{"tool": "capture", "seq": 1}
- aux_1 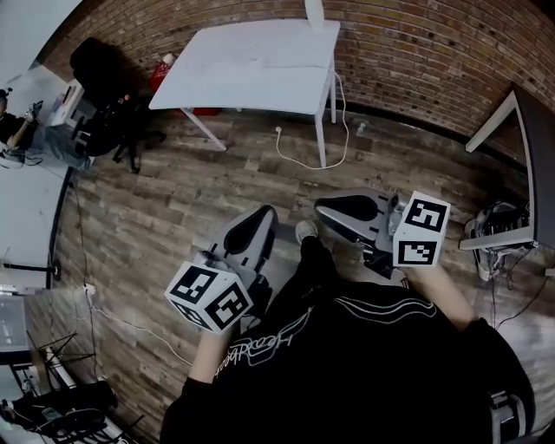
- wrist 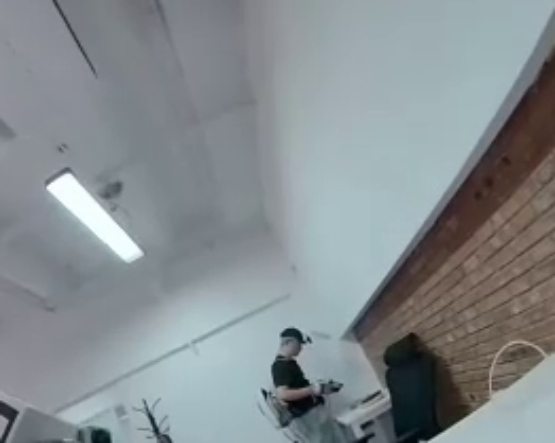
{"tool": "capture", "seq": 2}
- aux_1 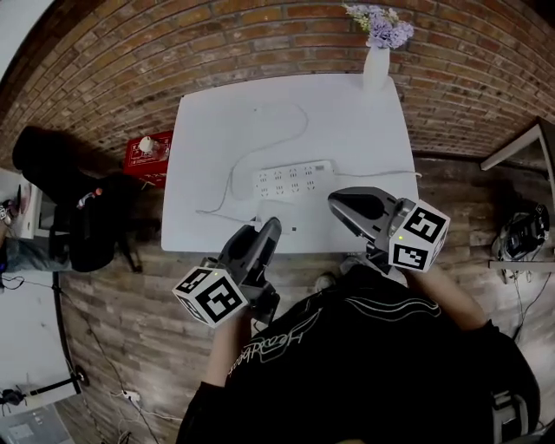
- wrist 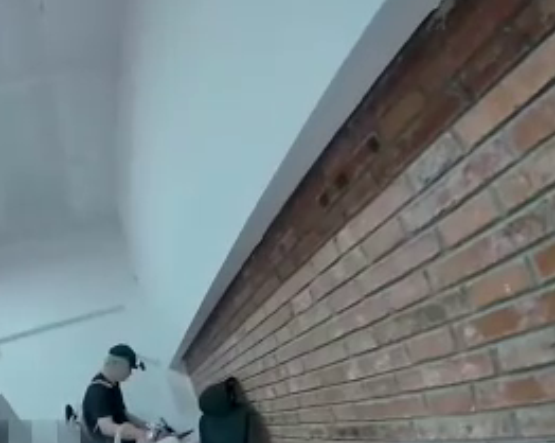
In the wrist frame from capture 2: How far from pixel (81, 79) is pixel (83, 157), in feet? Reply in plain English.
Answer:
I get 2.4 feet.
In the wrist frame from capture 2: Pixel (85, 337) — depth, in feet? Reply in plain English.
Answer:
It's roughly 8.0 feet from the lens.
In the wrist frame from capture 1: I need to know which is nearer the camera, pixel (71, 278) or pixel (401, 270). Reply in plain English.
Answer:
Pixel (401, 270) is closer.
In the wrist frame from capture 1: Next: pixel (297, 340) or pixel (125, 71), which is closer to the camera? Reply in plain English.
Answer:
I'd say pixel (125, 71).
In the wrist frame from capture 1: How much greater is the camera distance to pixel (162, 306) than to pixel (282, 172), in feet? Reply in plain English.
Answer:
2.3 feet.
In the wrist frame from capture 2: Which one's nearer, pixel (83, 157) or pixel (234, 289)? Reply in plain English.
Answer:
That would be pixel (234, 289).
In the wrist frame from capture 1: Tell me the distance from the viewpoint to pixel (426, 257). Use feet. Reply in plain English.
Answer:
Approximately 5.2 feet.
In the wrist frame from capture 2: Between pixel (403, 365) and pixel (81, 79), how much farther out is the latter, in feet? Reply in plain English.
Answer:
Around 4.4 feet deeper.
